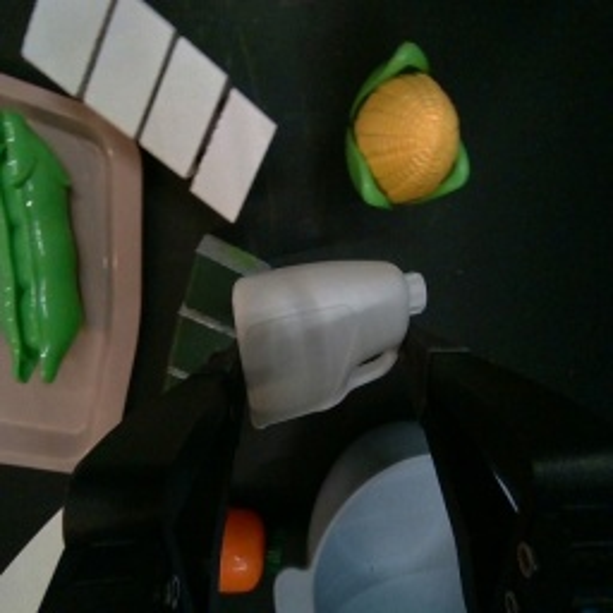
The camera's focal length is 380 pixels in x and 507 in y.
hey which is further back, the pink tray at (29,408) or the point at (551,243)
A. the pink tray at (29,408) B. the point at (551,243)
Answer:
B.
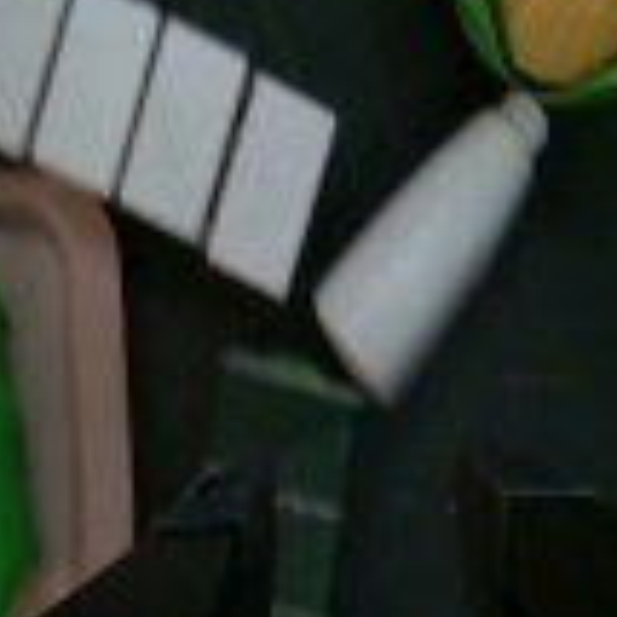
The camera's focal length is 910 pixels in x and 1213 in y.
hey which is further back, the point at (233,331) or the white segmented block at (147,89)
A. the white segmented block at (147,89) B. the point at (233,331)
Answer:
B.
